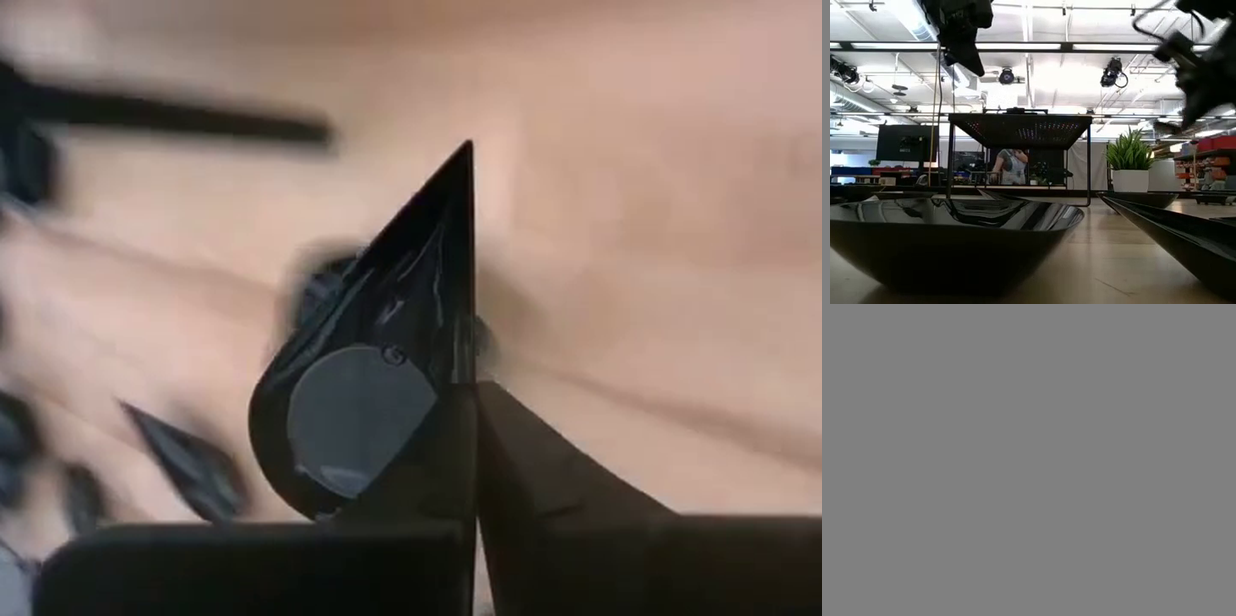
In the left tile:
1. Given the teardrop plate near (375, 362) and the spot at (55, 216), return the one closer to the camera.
The teardrop plate near (375, 362).
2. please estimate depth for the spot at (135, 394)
37.0cm.
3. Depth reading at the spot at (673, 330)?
18.0cm.
